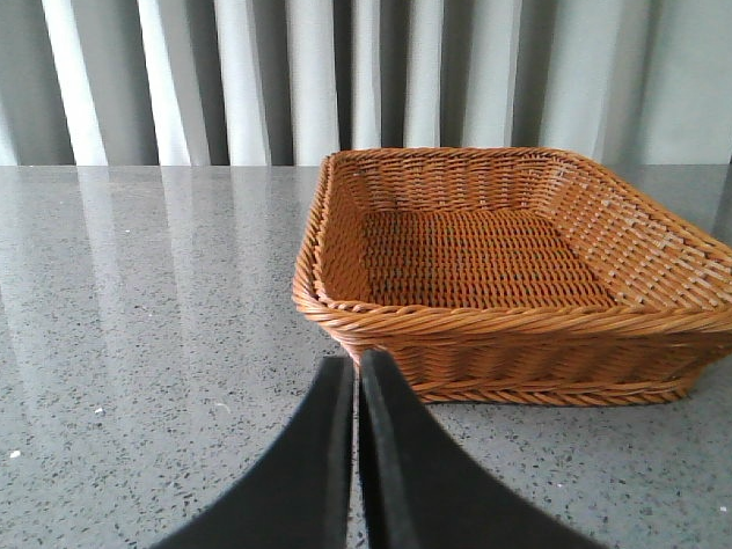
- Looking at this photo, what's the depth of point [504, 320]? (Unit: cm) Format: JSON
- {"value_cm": 25.6}
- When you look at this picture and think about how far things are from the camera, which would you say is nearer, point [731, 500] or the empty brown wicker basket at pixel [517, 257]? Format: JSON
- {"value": "point [731, 500]"}
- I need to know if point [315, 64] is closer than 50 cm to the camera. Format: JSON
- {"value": false}
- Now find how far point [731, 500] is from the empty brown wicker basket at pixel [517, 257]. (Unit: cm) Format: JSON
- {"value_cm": 23.6}
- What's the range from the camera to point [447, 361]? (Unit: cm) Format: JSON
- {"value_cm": 28.3}
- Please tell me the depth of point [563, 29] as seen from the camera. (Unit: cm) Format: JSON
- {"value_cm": 69.4}
